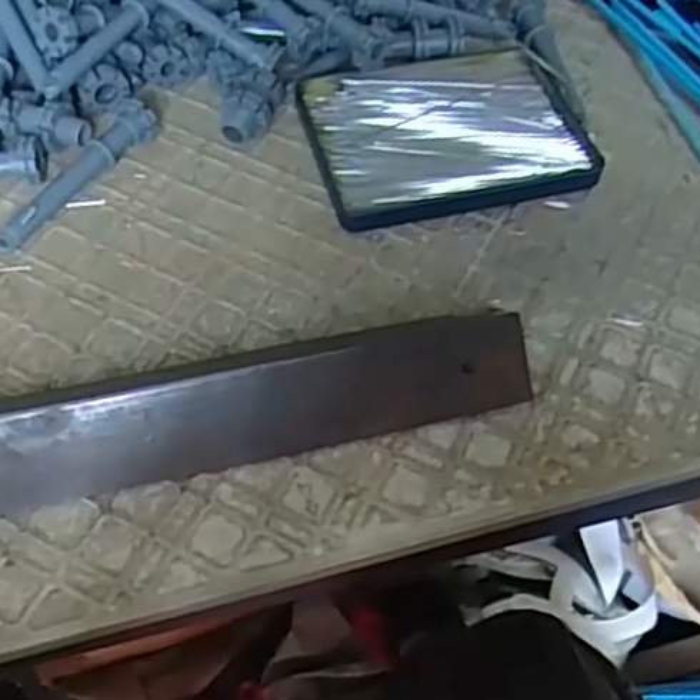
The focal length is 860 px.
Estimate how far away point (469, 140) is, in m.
0.416
